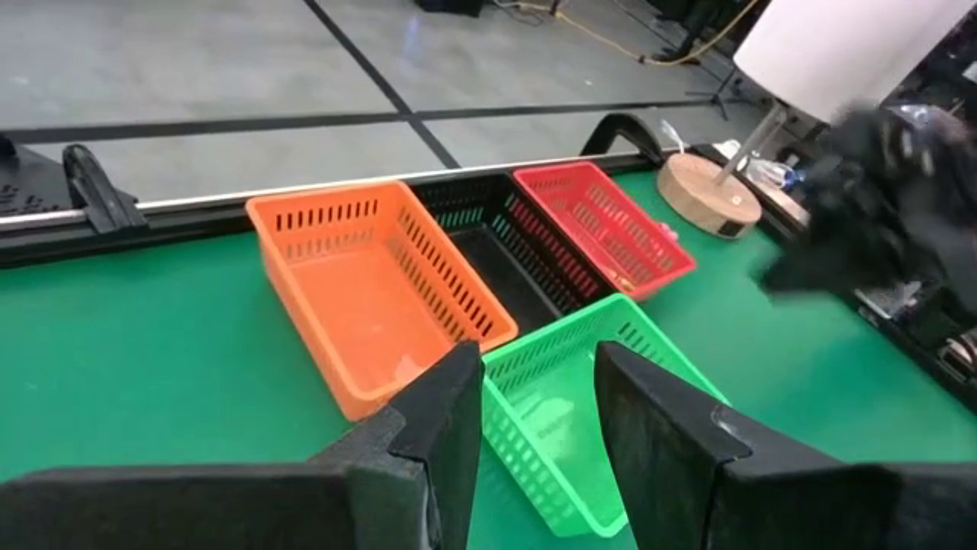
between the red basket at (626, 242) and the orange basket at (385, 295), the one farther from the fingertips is the red basket.
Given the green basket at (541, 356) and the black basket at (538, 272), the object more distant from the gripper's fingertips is the black basket.
